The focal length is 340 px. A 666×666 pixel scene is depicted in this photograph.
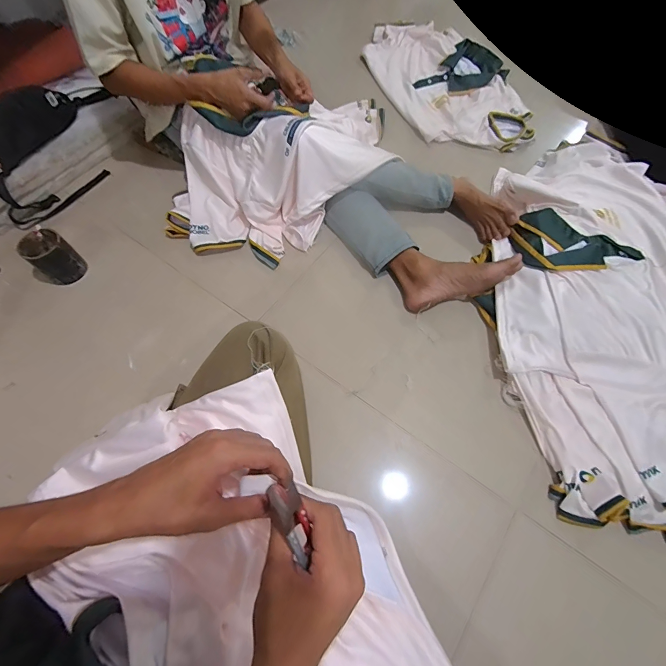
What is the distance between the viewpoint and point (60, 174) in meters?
0.903

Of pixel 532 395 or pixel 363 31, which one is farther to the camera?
pixel 363 31

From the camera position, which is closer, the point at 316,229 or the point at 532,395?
the point at 532,395

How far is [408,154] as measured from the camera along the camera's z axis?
1.015 m

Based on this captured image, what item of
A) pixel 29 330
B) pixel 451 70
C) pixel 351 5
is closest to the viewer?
pixel 29 330

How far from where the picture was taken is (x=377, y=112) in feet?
3.393

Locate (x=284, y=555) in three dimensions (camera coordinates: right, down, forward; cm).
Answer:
(-3.7, 16.9, 25.8)

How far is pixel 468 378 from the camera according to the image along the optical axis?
69.0 centimetres

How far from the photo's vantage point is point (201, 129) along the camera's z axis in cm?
77.5

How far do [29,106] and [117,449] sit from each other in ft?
3.403

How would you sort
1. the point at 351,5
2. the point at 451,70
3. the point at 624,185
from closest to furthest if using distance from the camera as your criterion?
1. the point at 624,185
2. the point at 451,70
3. the point at 351,5

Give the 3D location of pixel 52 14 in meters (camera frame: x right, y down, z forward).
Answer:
(-1.049, -1.192, 1.271)

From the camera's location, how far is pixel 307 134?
2.348 ft

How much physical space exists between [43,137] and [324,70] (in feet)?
5.526

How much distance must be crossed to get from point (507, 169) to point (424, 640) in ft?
3.568

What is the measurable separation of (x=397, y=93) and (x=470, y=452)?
1134 millimetres

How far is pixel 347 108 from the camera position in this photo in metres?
1.035

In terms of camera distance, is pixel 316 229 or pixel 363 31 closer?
pixel 316 229

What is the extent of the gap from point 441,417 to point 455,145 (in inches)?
32.64

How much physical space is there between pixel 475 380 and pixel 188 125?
2.843 ft

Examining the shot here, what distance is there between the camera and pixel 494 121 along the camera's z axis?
100.6 centimetres

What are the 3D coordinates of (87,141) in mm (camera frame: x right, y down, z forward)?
(-666, -519, 920)

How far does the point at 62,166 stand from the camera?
0.900m
